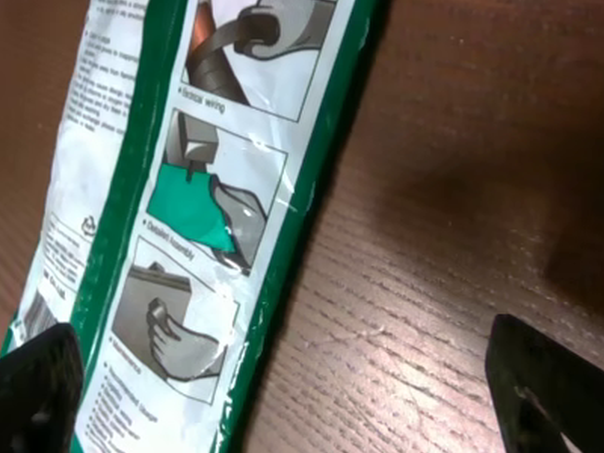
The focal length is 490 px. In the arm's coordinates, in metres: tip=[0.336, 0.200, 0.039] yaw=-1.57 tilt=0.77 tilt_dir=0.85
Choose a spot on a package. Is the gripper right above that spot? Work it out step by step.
Package: at (166, 290)
Where the gripper would land: (382, 319)
Error right in the picture ≈ -0.070 m
Error up in the picture ≈ 0.003 m
Picture right, in the arm's axes = (cos(yaw), sin(yaw)) = (cos(-1.57), sin(-1.57)) = (0.001, -1.000)
Picture up, in the arm's axes = (-sin(yaw), cos(yaw)) = (1.000, 0.001)
Move = error right · picture right + error up · picture up = -0.070 · (0.001, -1.000) + 0.003 · (1.000, 0.001) = (0.003, 0.070) m
Target = tip + move = (0.336, 0.200) + (0.003, 0.070) = (0.339, 0.270) m
Length of the move = √(0.003² + 0.070²) = 0.070 m
Lined up (within 0.02 m)? 0.070 ≥ 0.02, so no
